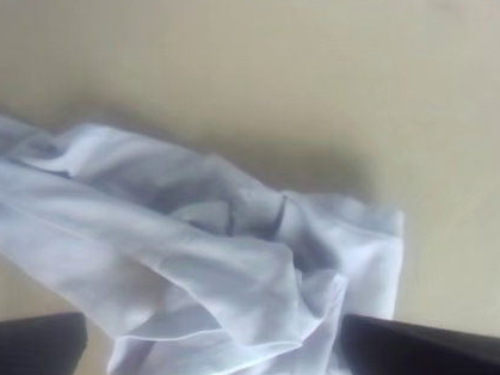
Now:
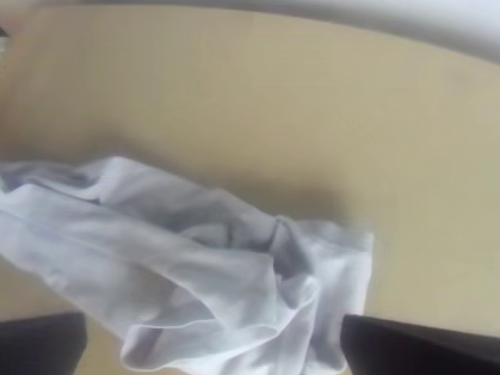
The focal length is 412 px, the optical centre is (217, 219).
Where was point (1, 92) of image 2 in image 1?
out of view
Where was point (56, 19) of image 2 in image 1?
out of view
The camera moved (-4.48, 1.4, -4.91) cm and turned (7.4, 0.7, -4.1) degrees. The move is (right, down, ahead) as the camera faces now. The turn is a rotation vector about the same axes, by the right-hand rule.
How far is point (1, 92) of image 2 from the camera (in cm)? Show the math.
Same point in image 1: out of view, so can't triangulate
Depth ≈ 73.2 cm
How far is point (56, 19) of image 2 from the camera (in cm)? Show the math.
Same point in image 1: out of view, so can't triangulate
Depth ≈ 76.5 cm
